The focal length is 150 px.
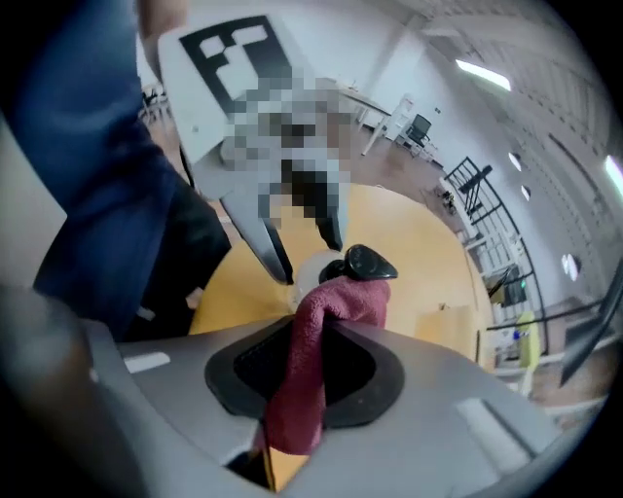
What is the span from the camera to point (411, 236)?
378mm

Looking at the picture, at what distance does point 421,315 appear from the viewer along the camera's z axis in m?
0.268

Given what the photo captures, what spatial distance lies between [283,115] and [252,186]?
0.049 metres

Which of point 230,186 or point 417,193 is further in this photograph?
point 417,193

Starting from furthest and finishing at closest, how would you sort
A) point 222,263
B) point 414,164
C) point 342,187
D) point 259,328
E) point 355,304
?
point 414,164 > point 222,263 > point 342,187 > point 355,304 > point 259,328

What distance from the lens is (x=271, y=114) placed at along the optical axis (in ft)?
0.220

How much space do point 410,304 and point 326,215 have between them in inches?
11.65

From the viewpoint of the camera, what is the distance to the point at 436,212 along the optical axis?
2.032m

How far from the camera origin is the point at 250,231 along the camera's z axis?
0.103 meters

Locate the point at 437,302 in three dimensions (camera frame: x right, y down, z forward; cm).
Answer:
(33.2, 15.2, 29.3)

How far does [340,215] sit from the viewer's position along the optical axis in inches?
5.65

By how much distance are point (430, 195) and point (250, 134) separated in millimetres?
3292

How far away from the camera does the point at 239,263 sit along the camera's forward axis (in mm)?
239

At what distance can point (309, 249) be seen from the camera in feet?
0.928

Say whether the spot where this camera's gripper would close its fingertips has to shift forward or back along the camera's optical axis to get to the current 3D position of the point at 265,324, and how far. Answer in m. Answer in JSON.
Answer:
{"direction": "back", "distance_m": 0.019}

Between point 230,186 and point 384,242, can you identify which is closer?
point 230,186

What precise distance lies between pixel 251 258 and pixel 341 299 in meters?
0.192

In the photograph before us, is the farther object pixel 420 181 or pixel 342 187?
pixel 420 181

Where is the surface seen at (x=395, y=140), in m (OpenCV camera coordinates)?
(2.217, -2.654, 2.976)

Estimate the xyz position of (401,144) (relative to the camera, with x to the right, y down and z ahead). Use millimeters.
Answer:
(2394, -2585, 2999)

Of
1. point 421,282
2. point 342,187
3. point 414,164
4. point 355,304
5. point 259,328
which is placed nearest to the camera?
point 259,328

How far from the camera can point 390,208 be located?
0.409m

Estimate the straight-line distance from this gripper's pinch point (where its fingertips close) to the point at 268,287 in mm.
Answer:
141

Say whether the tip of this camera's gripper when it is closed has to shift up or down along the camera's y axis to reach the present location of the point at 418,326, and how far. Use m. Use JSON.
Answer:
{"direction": "down", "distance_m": 0.127}

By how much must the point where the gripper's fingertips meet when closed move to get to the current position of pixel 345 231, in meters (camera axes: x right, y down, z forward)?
(0.046, -0.066, 0.049)

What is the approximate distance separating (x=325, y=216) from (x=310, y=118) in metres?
0.086

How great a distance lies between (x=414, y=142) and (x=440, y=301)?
441.7 cm
